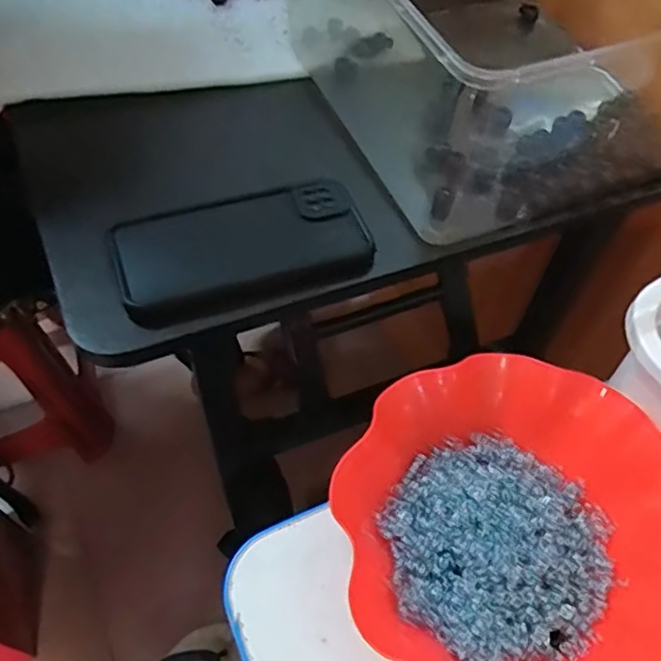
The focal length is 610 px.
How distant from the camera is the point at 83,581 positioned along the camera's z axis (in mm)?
1037

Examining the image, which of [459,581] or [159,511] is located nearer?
[459,581]

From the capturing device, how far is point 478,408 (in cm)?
42.1

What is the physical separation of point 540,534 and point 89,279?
32.5 cm

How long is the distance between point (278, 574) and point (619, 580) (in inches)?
8.64

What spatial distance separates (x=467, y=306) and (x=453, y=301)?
17mm

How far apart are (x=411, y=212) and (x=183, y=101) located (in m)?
0.22

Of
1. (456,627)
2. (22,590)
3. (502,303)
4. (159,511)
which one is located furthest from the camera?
(159,511)

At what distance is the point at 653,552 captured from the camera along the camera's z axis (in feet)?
1.21

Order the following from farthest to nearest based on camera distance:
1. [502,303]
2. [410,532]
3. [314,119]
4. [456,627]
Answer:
[502,303] > [314,119] > [410,532] > [456,627]

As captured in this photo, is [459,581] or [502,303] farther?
[502,303]

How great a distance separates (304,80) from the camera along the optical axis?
546 mm

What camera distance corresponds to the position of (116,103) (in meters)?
0.49

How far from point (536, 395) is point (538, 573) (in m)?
0.12

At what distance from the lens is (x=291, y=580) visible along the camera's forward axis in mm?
385

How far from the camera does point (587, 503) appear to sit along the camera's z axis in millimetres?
406

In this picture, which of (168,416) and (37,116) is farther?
(168,416)

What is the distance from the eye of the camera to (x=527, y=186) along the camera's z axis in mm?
459

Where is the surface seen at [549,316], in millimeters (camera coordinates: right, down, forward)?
(230, -13, 634)

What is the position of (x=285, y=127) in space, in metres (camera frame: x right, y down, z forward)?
(-0.038, -0.170, 0.529)

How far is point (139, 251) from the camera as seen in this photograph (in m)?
0.40

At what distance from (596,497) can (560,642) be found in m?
0.10

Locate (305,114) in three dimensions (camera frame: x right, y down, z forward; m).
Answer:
(-0.021, -0.183, 0.536)
